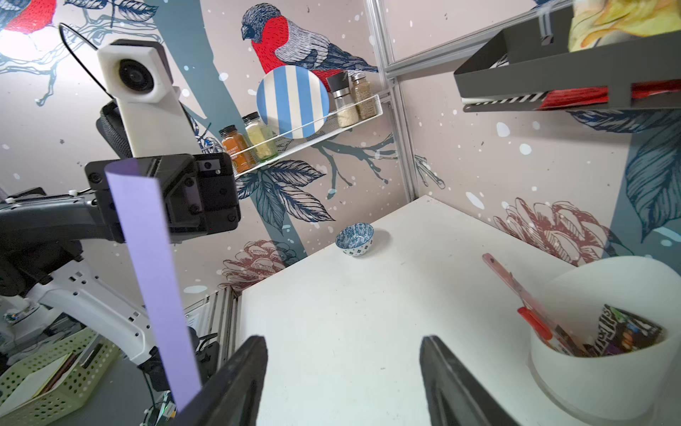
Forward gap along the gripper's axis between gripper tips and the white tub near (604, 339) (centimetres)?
14.2 cm

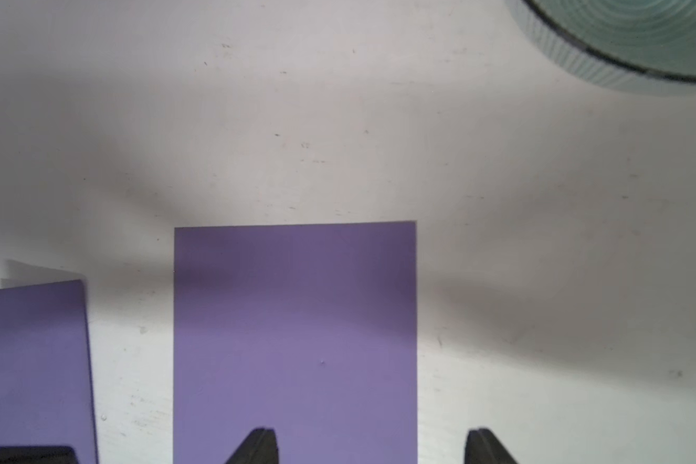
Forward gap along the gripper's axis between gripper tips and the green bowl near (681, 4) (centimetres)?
7.4 cm

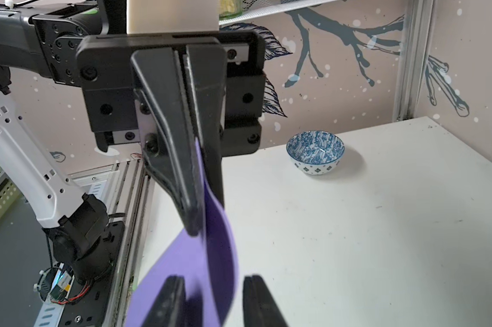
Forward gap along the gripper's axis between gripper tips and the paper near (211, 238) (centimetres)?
0.6 cm

